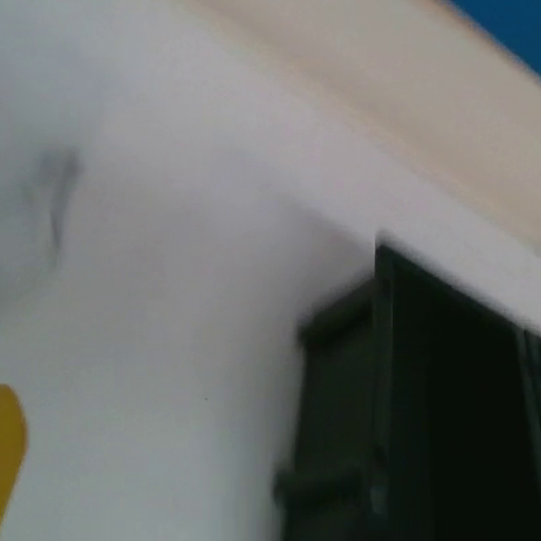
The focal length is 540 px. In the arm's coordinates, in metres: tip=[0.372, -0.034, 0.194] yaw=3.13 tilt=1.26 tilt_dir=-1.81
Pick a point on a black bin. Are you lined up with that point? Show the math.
Black bin: at (429, 430)
Going straight down, the gripper lands: below the picture
Error right in the picture ≈ 0.223 m
Error up in the picture ≈ 0.092 m
Picture right, in the arm's axes = (cos(yaw), sin(yaw)) = (cos(3.13), sin(3.13)) = (-1.000, 0.012)
Picture up, in the arm's axes = (-sin(yaw), cos(yaw)) = (-0.012, -1.000)
Move = error right × picture right + error up × picture up = 0.223 × (-1.000, 0.012) + 0.092 × (-0.012, -1.000) = (-0.224, -0.089) m
New position = tip + move = (0.372, -0.034) + (-0.224, -0.089) = (0.148, -0.123) m
Length of the move = √((-0.224)² + (-0.089)²) = 0.241 m
Lined up (within 0.02 m)? 0.241 ≥ 0.02, so no
